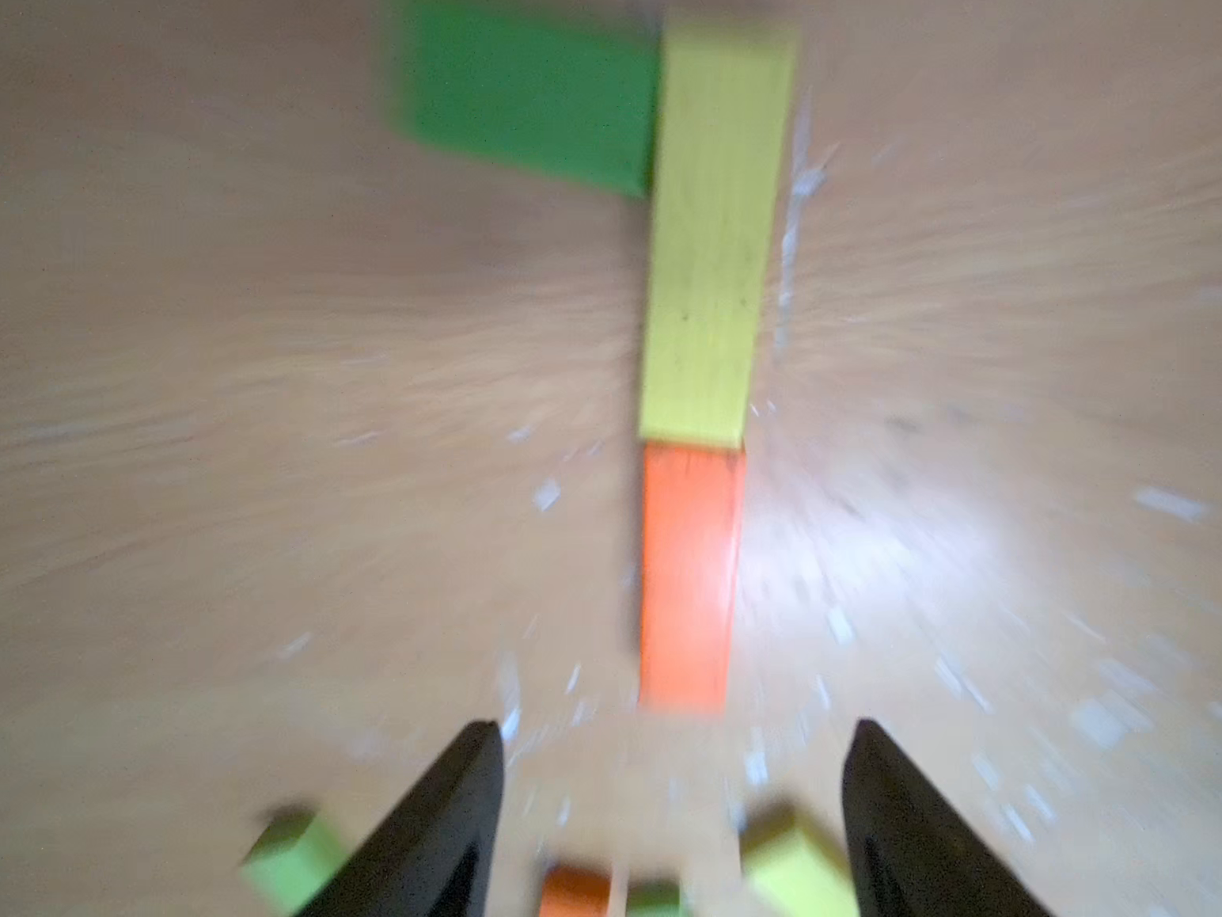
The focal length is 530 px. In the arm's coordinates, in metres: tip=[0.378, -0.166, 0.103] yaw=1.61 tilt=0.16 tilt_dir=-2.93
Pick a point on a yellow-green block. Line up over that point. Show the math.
Yellow-green block: at (725, 67)
Spot straight below the gripper: (667, 538)
Offset right in the picture ≈ 0.014 m
Offset up in the picture ≈ 0.120 m
Picture right, in the arm's axes = (cos(yaw), sin(yaw)) = (cos(1.61), sin(1.61)) = (-0.039, 0.999)
Picture up, in the arm's axes = (-sin(yaw), cos(yaw)) = (-0.999, -0.039)
Move = offset right × picture right + offset up × picture up = 0.014 × (-0.039, 0.999) + 0.120 × (-0.999, -0.039) = (-0.120, 0.009) m
Target = tip + move = (0.378, -0.166) + (-0.120, 0.009) = (0.258, -0.157) m
Length of the move = √((-0.120)² + 0.009²) = 0.120 m
Lined up before moving (within 0.02 m)? 0.120 ≥ 0.02, so no
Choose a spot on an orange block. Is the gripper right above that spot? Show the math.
Orange block: at (693, 479)
Spot straight below the gripper: (667, 538)
Offset right in the picture ≈ 0.008 m
Offset up in the picture ≈ 0.019 m
Picture right, in the arm's axes = (cos(yaw), sin(yaw)) = (cos(1.61), sin(1.61)) = (-0.039, 0.999)
Picture up, in the arm's axes = (-sin(yaw), cos(yaw)) = (-0.999, -0.039)
Move = offset right × picture right + offset up × picture up = 0.008 × (-0.039, 0.999) + 0.019 × (-0.999, -0.039) = (-0.019, 0.007) m
Target = tip + move = (0.378, -0.166) + (-0.019, 0.007) = (0.359, -0.159) m
Length of the move = √((-0.019)² + 0.007²) = 0.02025 m
Lined up (within 0.02 m)? 0.02025 ≥ 0.02, so no
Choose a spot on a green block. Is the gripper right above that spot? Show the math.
Green block: at (525, 90)
Spot straight below the gripper: (667, 538)
Offset right in the picture ≈ -0.036 m
Offset up in the picture ≈ 0.115 m
Picture right, in the arm's axes = (cos(yaw), sin(yaw)) = (cos(1.61), sin(1.61)) = (-0.039, 0.999)
Picture up, in the arm's axes = (-sin(yaw), cos(yaw)) = (-0.999, -0.039)
Move = offset right × picture right + offset up × picture up = -0.036 × (-0.039, 0.999) + 0.115 × (-0.999, -0.039) = (-0.113, -0.040) m
Target = tip + move = (0.378, -0.166) + (-0.113, -0.040) = (0.265, -0.206) m
Length of the move = √((-0.113)² + (-0.040)²) = 0.120 m
Lined up (within 0.02 m)? 0.120 ≥ 0.02, so no
